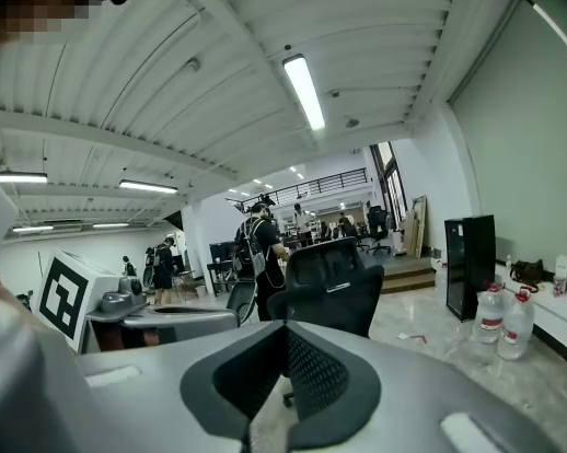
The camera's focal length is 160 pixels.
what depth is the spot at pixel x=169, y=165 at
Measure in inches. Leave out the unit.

105.6

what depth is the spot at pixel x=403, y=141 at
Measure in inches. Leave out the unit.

114.3

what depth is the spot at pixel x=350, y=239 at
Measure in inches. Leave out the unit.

25.0

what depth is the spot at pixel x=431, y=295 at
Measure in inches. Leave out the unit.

66.6

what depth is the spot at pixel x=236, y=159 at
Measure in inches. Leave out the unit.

125.7

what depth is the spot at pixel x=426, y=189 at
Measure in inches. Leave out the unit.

98.0

